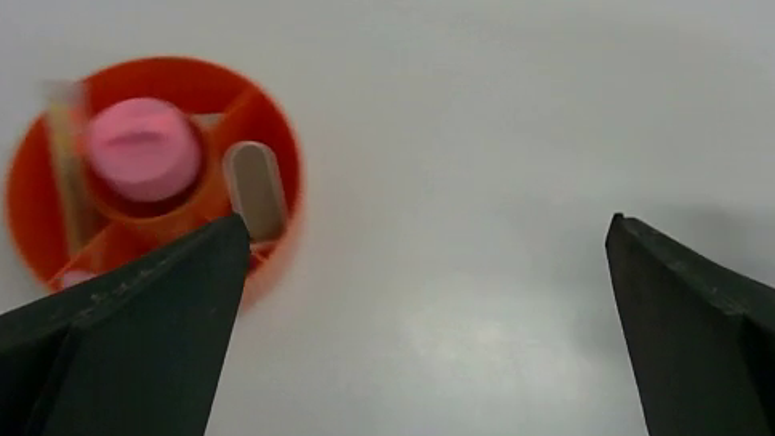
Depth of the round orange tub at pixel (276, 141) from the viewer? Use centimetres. About 39.1cm from the camera.
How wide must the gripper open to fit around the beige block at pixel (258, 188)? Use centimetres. 3.1cm
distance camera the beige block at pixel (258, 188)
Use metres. About 0.377m from the camera.
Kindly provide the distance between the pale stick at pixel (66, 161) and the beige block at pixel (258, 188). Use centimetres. Looks like 10.3cm.
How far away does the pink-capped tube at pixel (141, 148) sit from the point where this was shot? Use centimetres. The pink-capped tube at pixel (141, 148) sits about 30.1cm away.
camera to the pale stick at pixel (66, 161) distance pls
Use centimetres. Roughly 34.1cm from the viewpoint.
